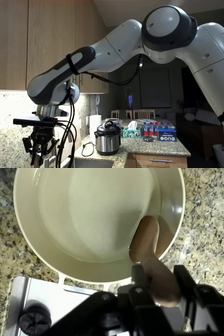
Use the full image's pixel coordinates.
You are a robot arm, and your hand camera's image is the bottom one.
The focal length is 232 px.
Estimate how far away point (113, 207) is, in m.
0.433
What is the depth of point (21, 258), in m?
0.444
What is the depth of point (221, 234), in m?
0.491
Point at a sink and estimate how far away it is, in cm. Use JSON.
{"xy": [57, 300], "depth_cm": 63.7}
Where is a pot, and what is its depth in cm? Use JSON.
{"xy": [20, 217], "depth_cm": 32.4}
